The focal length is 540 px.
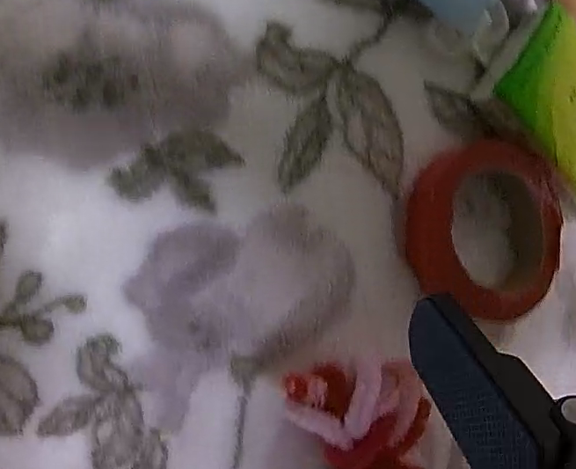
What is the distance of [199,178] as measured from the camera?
151 millimetres

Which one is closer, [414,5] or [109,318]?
[109,318]

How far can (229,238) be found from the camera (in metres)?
0.15

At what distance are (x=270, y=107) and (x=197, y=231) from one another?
42 mm

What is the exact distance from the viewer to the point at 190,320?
151 millimetres

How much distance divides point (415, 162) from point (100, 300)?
0.340ft

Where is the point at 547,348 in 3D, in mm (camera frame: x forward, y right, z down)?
(183, 97, 45)

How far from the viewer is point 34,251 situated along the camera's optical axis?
140 mm

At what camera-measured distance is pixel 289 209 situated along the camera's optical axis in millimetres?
158

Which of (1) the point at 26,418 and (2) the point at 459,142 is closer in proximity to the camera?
(1) the point at 26,418

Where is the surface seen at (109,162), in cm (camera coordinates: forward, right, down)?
(14.5, -5.0, -2.0)

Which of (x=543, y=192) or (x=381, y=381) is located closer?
(x=381, y=381)

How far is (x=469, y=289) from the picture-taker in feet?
0.51

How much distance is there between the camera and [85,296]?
144 millimetres

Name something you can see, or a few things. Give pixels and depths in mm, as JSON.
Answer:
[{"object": "red-pink fuzzy flower", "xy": [362, 429], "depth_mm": 142}]

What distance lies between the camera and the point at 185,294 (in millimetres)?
151

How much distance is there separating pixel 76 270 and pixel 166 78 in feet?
0.20

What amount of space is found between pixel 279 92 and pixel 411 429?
10.7cm
